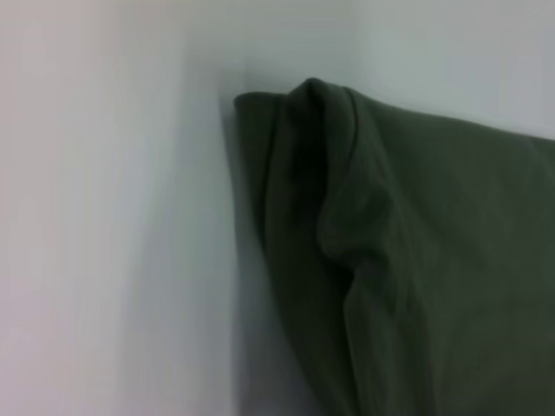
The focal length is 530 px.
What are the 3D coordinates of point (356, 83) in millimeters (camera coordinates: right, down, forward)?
(37, -56, 232)

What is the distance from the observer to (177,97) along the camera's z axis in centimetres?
17.7

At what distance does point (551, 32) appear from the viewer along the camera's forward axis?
0.352 meters

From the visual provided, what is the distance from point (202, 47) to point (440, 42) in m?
0.145

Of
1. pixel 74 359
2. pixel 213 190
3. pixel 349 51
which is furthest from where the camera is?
pixel 349 51

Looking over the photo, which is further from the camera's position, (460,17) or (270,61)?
(460,17)

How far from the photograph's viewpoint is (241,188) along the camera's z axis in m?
0.188

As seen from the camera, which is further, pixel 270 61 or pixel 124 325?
pixel 270 61

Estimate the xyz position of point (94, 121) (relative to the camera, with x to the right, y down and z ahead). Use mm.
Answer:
(-53, -27, 159)

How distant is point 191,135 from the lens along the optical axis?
0.179 metres

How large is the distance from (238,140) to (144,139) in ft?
0.119

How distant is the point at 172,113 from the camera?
175mm

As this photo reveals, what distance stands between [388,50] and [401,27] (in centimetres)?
1.8

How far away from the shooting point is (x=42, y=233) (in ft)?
0.479

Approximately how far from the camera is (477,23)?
0.977 ft

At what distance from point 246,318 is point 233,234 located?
2.9 cm

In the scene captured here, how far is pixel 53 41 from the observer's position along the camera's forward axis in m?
0.155

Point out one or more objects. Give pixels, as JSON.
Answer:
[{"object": "shirt", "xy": [434, 261]}]
